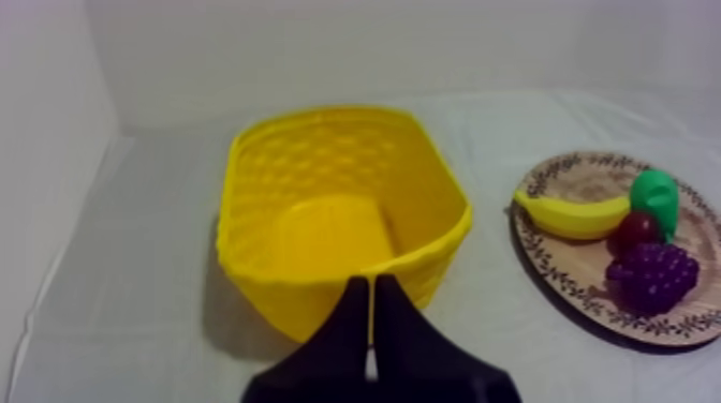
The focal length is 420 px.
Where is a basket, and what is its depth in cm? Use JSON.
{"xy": [347, 207], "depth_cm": 48.6}
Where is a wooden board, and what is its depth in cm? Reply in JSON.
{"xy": [579, 177], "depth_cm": 50.3}
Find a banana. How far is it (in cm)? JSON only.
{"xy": [587, 221], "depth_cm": 39.7}
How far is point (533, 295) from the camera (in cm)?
37.6
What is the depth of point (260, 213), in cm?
44.1
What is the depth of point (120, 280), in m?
0.408
